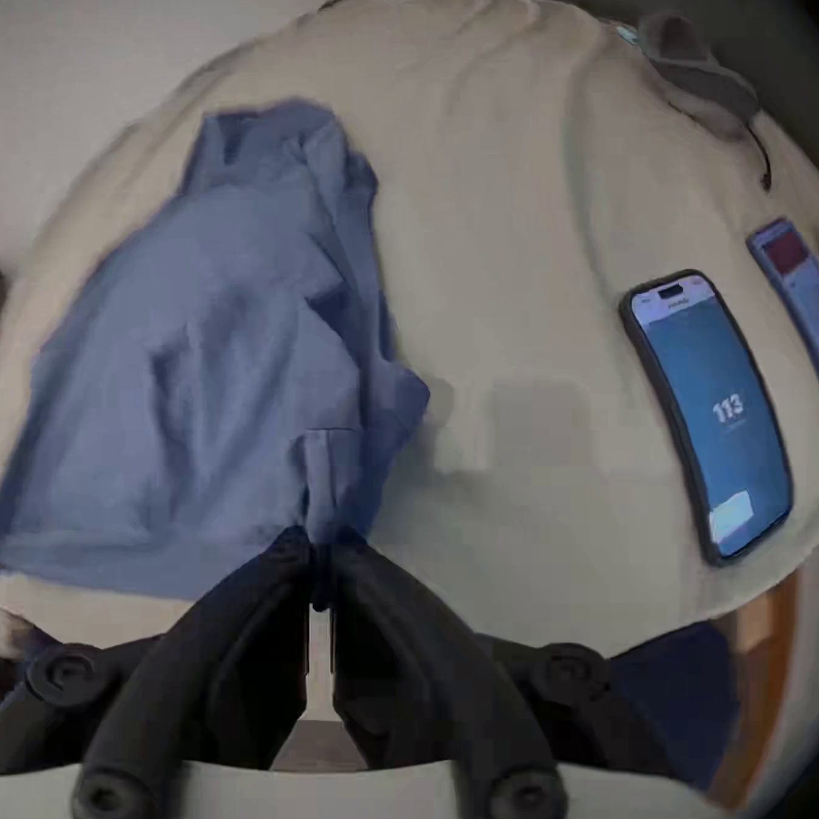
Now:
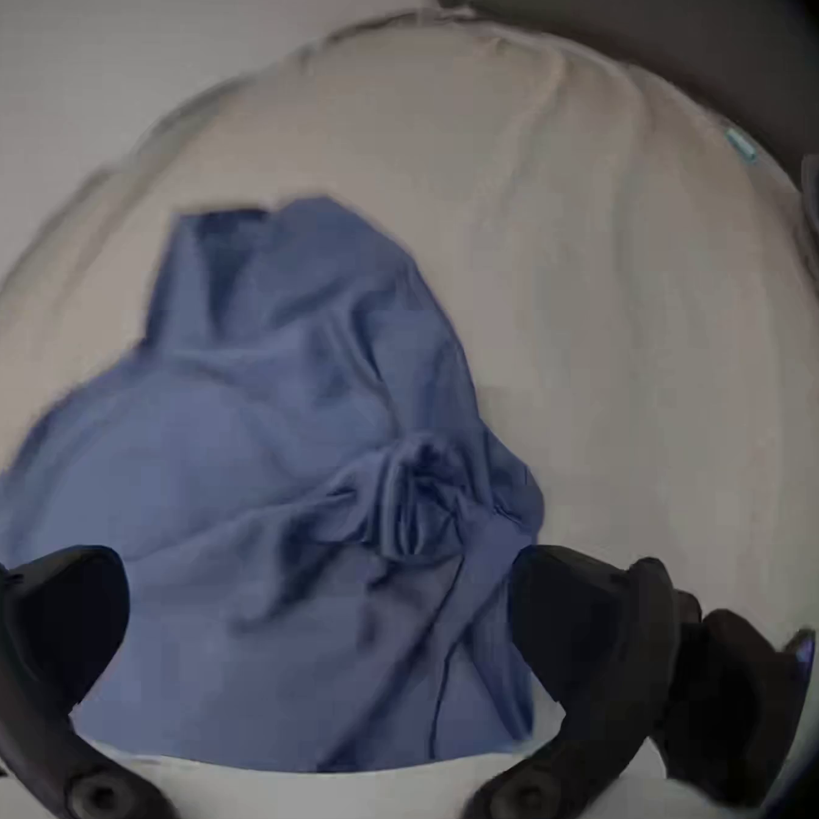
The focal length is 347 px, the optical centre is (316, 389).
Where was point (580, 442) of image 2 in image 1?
[406, 154]
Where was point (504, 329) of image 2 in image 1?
[373, 126]
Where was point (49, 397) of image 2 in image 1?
[109, 248]
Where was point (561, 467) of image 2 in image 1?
[395, 163]
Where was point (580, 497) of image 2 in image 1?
[405, 171]
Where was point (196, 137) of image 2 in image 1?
[216, 85]
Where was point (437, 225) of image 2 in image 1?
[351, 98]
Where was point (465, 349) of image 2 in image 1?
[353, 137]
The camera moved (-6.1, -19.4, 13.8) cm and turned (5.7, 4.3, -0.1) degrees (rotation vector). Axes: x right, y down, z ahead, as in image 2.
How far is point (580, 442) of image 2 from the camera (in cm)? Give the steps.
Same point in image 1: (406, 154)
Lens distortion: too large to triangulate
Depth by eye ≈ 12.5 cm
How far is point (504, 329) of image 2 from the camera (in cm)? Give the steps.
Same point in image 1: (373, 126)
Lens distortion: too large to triangulate
Depth by eye ≈ 15.9 cm
